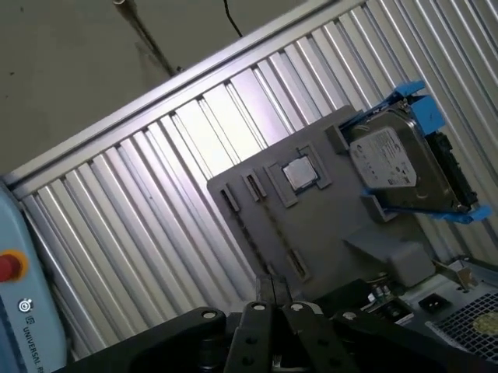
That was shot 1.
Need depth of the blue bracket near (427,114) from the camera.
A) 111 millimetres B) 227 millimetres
B)

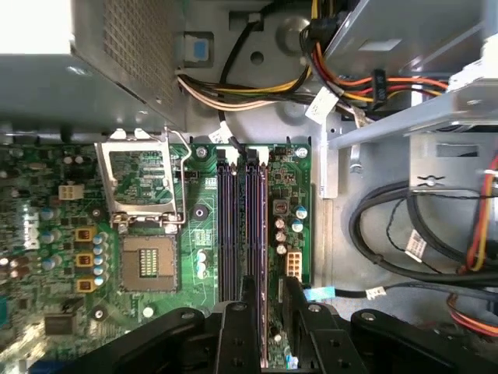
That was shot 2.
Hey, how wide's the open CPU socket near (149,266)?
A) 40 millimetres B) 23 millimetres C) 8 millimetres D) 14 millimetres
A)

